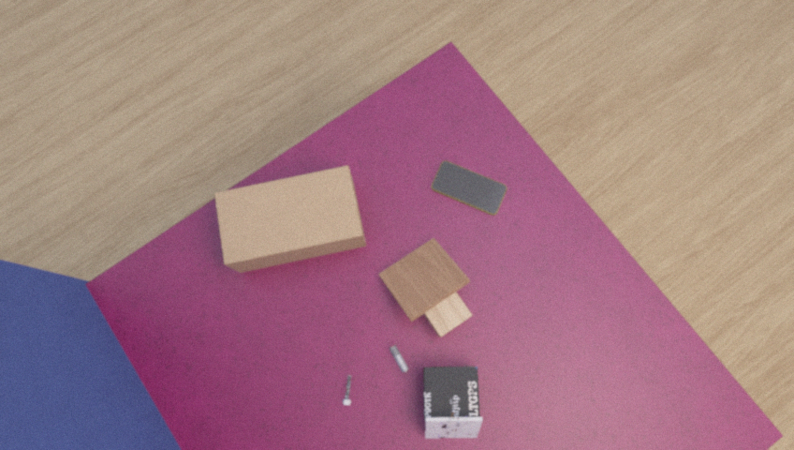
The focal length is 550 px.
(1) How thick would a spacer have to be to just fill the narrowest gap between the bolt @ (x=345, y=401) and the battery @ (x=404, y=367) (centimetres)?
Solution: About 8.3 centimetres
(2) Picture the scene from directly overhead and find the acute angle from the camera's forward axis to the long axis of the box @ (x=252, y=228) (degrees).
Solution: About 82 degrees
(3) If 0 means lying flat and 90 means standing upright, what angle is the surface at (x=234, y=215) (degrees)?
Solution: About 0 degrees
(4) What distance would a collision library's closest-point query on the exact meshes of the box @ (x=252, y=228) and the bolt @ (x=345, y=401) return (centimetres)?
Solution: About 23.3 centimetres
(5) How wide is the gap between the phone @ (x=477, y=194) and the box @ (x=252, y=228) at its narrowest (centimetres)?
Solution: About 15.1 centimetres
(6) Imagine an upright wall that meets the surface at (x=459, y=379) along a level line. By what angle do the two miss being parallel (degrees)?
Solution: About 90 degrees
